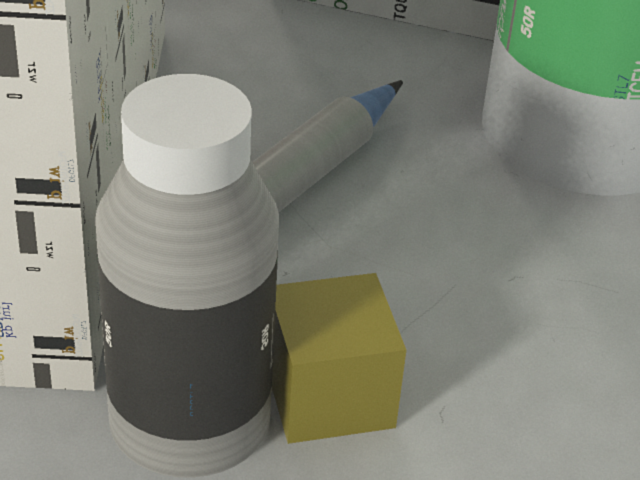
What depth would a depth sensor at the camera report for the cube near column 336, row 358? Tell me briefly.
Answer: About 0.362 m from the camera.
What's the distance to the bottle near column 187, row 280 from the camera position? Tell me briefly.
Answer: About 0.323 m.
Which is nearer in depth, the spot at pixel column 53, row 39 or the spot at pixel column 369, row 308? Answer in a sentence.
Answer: The spot at pixel column 53, row 39 is closer to the camera.
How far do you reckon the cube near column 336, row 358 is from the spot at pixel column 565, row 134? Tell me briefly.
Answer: Around 0.141 m, point to point.
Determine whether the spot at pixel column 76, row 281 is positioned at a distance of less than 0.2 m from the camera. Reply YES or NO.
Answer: NO
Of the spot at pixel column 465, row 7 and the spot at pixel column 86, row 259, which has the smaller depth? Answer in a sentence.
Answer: I'd say the spot at pixel column 86, row 259.
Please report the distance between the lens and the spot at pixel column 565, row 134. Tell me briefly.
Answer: Close to 0.460 m.
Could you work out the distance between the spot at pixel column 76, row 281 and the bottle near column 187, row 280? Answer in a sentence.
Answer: It comes to 0.052 m.
